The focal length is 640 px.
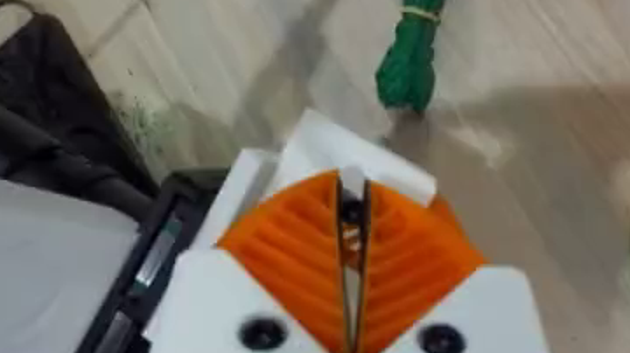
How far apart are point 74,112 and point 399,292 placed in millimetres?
334

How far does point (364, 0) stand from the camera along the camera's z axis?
359 mm

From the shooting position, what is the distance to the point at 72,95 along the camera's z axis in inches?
16.34

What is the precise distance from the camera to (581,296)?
34.3 centimetres

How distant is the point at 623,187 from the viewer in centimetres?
32.9

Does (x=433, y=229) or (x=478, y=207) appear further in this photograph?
(x=478, y=207)

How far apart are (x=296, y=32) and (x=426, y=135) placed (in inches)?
3.82

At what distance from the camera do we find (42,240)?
20.6 centimetres

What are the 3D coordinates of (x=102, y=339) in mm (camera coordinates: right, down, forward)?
(-72, 55, 222)

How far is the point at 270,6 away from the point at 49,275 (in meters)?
0.221

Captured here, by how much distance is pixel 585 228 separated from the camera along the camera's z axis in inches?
13.28

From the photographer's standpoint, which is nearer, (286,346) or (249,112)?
(286,346)

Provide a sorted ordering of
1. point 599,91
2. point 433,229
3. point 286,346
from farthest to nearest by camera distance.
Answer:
point 599,91 > point 433,229 > point 286,346

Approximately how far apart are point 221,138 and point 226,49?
0.055 m

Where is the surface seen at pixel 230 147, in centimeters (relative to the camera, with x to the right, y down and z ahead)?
(-5.2, -1.8, 39.7)

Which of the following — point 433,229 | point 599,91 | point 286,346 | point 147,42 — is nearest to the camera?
point 286,346

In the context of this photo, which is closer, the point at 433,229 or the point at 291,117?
the point at 433,229

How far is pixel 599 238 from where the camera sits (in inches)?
13.22

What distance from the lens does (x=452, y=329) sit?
12.2cm

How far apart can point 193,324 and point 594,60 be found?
0.276m

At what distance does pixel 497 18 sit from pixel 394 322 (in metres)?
0.252

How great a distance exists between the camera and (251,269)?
0.141 meters

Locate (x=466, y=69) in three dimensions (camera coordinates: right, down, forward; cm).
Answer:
(8.3, -5.9, 34.5)
